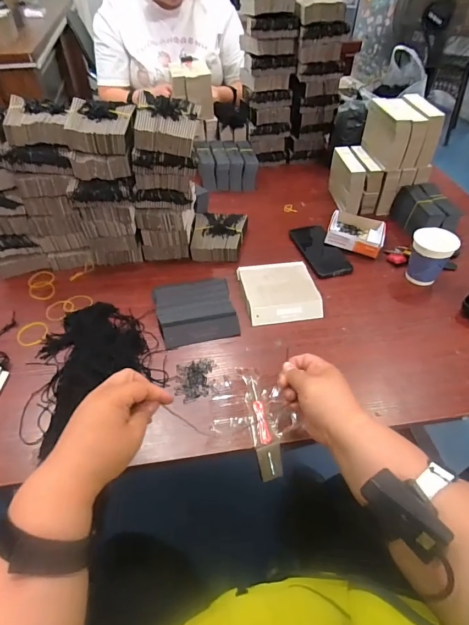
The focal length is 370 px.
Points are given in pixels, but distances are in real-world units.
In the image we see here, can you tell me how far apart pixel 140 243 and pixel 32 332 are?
25.8 cm

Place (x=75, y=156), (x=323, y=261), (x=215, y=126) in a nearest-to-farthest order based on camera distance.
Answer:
(x=75, y=156) → (x=323, y=261) → (x=215, y=126)

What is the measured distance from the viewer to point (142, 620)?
563 millimetres

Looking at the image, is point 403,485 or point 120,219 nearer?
point 403,485

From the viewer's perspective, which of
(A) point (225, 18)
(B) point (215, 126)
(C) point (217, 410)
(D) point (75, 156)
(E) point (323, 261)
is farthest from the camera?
(A) point (225, 18)

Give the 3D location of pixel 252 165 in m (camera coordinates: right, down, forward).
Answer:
(0.044, -0.363, 0.933)

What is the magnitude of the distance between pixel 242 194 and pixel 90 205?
0.424 meters

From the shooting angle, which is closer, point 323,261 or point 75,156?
point 75,156

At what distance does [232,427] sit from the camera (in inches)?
19.84

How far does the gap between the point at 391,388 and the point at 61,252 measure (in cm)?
64.6

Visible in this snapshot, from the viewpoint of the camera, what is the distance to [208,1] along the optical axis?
3.872ft

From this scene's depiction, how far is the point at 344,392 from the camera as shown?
1.339ft

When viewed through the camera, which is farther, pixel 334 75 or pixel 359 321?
pixel 334 75

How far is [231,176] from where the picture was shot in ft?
3.120

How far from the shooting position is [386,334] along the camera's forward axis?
637 mm

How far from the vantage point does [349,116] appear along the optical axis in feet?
3.095

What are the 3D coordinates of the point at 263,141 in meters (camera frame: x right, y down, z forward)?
(0.076, -0.454, 1.003)

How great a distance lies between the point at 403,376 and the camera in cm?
58.2

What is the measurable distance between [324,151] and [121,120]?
0.642 meters

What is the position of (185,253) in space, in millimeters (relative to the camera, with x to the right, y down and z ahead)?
(-99, -118, 756)

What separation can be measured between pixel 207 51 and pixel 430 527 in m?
1.398

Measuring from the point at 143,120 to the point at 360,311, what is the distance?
491 mm

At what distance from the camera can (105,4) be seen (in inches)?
47.25
